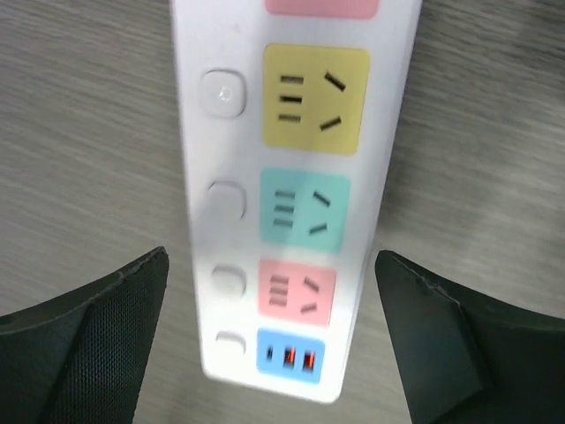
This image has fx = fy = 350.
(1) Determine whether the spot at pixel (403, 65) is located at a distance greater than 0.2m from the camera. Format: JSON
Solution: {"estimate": false}
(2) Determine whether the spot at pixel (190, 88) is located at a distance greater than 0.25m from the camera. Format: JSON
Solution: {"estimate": false}
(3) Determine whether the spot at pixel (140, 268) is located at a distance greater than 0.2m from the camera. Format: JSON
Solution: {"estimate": false}
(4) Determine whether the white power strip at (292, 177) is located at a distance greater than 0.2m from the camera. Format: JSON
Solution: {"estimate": false}
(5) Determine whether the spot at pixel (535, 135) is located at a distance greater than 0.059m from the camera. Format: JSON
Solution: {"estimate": true}
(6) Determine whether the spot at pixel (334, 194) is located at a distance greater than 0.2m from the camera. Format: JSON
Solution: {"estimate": false}
